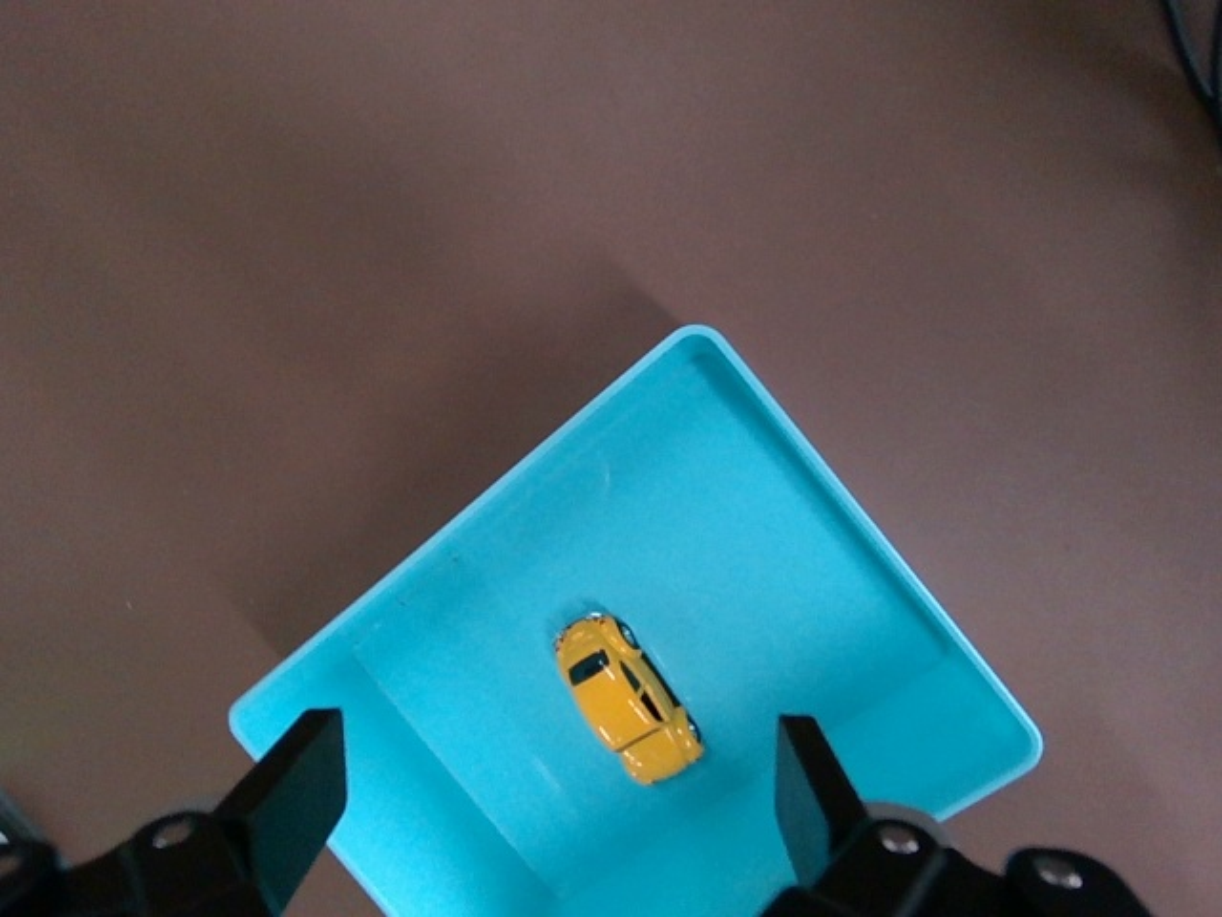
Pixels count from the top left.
Prompt: Give me the longest visible dimension of the car. (in cm) Return JSON.
Response: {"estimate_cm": 10.3}

Prompt: What would you say the width of the car is in cm? Return JSON.
Response: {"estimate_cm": 4.8}

Prompt: What's the spatial distance between the bin near x=802, y=575 and the car near x=629, y=698 in cm? Return JSON.
Response: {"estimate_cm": 11.9}

